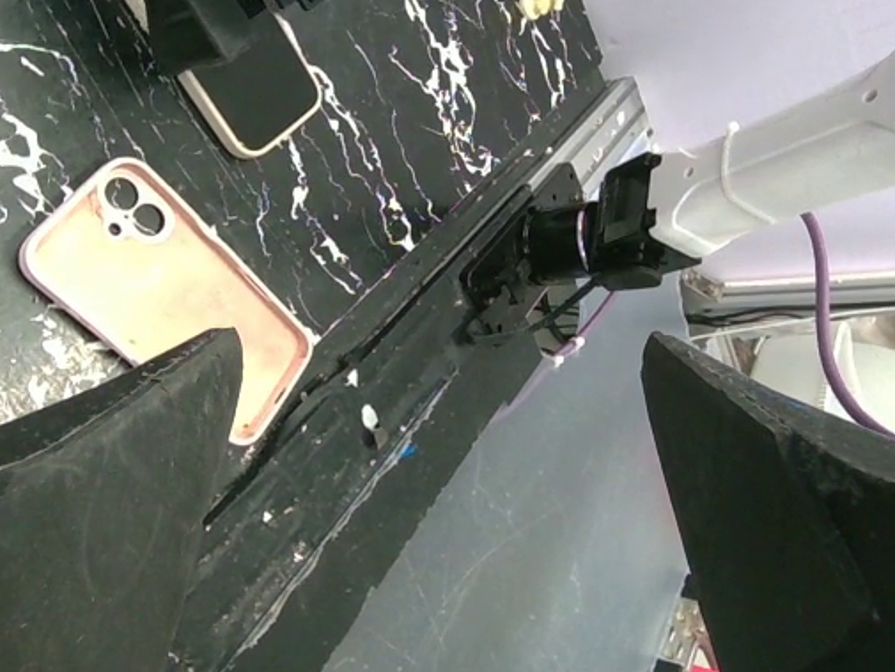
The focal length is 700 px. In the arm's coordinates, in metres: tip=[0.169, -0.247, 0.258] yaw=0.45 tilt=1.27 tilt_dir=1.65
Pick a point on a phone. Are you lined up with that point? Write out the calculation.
Phone: pixel (126, 256)
Going straight down, the gripper lands at: (25, 380)
Error right in the image ~ 0.035 m
Error up in the image ~ 0.061 m
Image right, in the arm's axes = (cos(yaw), sin(yaw)) = (cos(0.45), sin(0.45)) = (0.900, 0.435)
Image up, in the arm's axes = (-sin(yaw), cos(yaw)) = (-0.435, 0.900)
Move = error right * image right + error up * image up = 0.035 * (0.900, 0.435) + 0.061 * (-0.435, 0.900) = (0.005, 0.070) m
Target = tip + move = (0.169, -0.247) + (0.005, 0.070) = (0.174, -0.177) m
Distance to move = sqrt(0.005**2 + 0.070**2) = 0.070 m
Lined up (within 0.02 m)? 0.070 >= 0.02, so no
